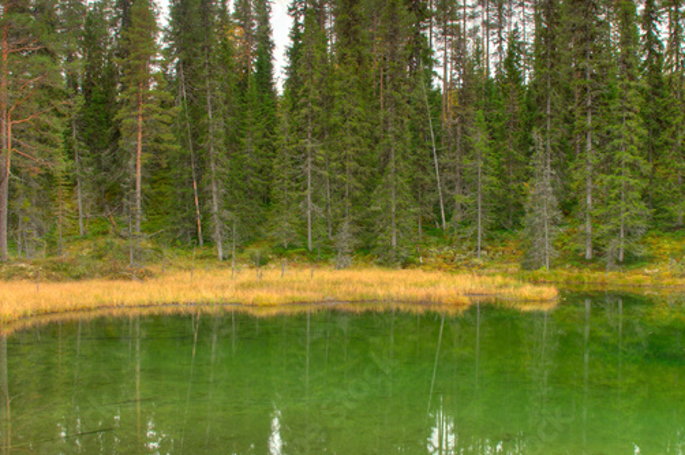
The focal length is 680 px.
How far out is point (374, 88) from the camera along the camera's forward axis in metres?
54.4

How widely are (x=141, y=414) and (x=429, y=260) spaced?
1406 inches

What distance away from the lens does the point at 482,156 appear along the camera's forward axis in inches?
1933

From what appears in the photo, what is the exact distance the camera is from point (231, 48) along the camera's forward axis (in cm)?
6687

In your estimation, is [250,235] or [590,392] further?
[250,235]

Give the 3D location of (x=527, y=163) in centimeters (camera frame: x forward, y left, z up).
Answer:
(5171, -1421, 489)

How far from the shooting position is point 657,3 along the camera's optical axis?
178 feet

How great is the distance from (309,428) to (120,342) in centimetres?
1178

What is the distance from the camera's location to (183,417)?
14.6 meters

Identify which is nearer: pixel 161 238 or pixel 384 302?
pixel 384 302

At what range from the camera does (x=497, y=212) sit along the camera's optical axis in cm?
5412

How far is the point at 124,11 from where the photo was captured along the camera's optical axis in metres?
60.1

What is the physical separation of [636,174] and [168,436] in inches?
1644

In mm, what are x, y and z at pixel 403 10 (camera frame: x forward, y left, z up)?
(51037, -4596, 16068)

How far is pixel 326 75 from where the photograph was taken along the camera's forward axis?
176 feet

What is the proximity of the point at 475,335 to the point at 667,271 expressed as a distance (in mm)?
24299

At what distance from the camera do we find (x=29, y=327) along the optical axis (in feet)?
86.8

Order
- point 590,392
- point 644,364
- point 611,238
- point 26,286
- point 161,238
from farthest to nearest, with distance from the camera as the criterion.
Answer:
point 161,238
point 611,238
point 26,286
point 644,364
point 590,392

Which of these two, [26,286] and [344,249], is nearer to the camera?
[26,286]

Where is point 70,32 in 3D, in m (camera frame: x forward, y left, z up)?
(55.79, 21.29, 15.31)

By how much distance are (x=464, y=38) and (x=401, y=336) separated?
129 ft

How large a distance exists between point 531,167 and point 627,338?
25594 millimetres

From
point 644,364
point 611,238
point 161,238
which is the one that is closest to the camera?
point 644,364
